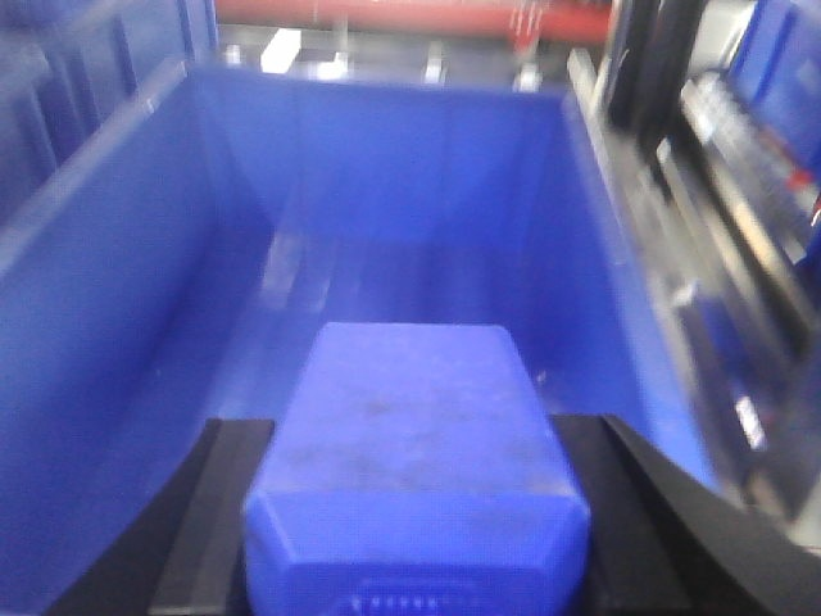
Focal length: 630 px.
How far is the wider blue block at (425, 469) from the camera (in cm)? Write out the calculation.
Real size: about 3.9 cm
Edges: (261, 469), (570, 469)
Apparent size = 570 - 261 = 309 px
Depth = focal length * real size / apparent size = 630 * 3.9 / 309 = 8.0 cm
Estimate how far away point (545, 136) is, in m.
0.57
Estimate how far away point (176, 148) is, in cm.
53.0
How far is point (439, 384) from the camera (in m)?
0.10
